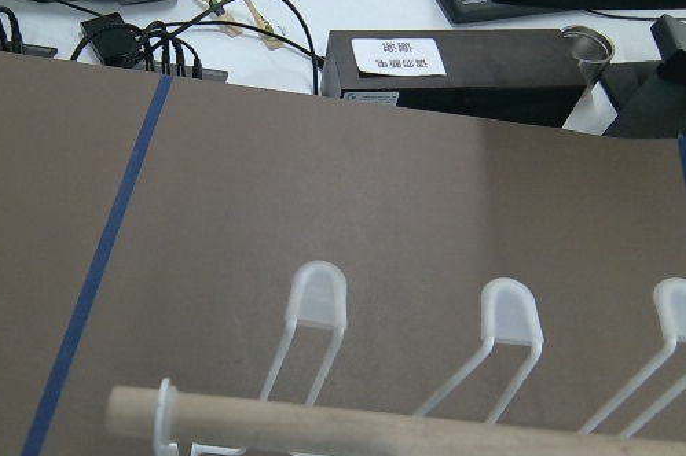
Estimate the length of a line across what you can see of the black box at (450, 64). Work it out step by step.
True size ~ 23.3 cm
Endpoints: (327, 48), (585, 82)
Apparent size = sqrt((585 - 327)**2 + (82 - 48)**2) = 260 px
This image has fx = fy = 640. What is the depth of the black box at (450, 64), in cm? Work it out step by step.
Distance from the camera = focal length * true size / apparent size = 640 * 23.3 / 260 = 57.4 cm
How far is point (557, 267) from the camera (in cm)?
41.9
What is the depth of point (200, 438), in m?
0.174
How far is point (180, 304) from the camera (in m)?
0.389
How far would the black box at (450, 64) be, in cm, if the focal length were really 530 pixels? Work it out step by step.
Distance from the camera = focal length * true size / apparent size = 530 * 23.3 / 260 = 47.5 cm
